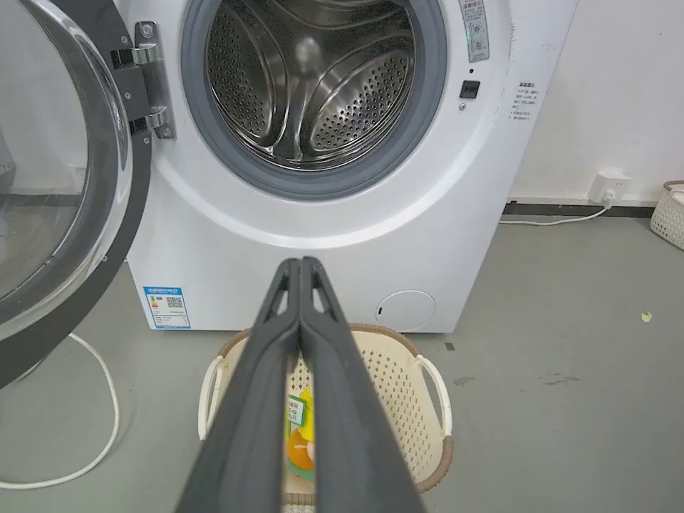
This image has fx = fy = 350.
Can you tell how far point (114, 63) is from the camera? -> 13.6 in
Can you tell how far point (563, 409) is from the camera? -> 25.4 in
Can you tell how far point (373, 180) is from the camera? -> 20.8 in
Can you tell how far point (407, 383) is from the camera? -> 21.0 in
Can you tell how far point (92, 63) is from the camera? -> 9.8 in
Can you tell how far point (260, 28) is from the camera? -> 26.8 in
